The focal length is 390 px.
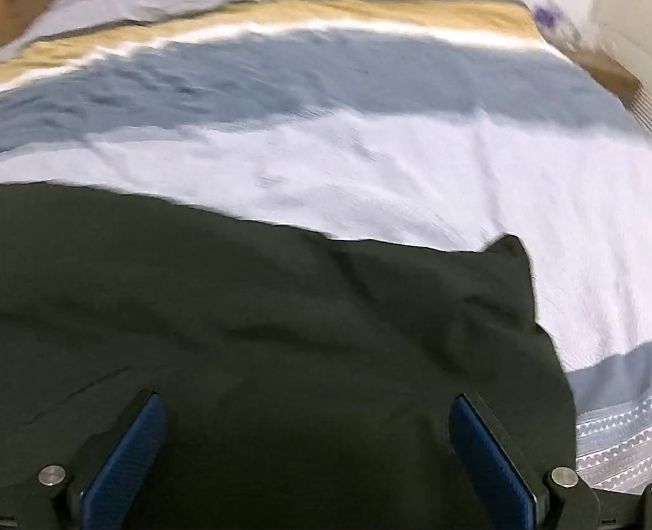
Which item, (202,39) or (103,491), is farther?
(202,39)

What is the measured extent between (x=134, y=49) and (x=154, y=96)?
0.273 m

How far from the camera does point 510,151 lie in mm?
376

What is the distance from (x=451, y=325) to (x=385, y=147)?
0.252m

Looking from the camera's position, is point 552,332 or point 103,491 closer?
point 103,491

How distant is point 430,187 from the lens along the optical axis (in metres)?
0.333

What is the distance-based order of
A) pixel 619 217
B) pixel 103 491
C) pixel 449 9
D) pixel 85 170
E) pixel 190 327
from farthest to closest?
pixel 449 9, pixel 85 170, pixel 619 217, pixel 190 327, pixel 103 491

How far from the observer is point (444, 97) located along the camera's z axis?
1.470ft

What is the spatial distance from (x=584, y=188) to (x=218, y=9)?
2.686 feet

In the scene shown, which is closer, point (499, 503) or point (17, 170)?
point (499, 503)

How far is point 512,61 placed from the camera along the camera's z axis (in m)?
0.567

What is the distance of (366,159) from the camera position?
1.171 feet

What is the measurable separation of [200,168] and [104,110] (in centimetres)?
25.4

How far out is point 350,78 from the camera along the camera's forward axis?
1.564 ft

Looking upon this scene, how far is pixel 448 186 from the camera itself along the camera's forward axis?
0.334 meters

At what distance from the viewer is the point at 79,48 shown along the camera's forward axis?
0.675m

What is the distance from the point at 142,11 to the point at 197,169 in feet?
2.392

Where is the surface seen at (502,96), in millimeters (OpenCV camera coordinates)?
(245, -234, 464)

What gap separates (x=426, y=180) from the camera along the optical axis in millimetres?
338

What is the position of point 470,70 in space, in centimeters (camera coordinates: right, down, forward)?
(22.3, -30.0, 51.6)

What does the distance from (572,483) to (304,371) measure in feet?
0.352

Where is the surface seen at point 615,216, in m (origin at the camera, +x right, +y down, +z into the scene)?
(0.304, -0.055, 0.323)

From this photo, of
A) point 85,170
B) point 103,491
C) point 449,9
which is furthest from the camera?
point 449,9
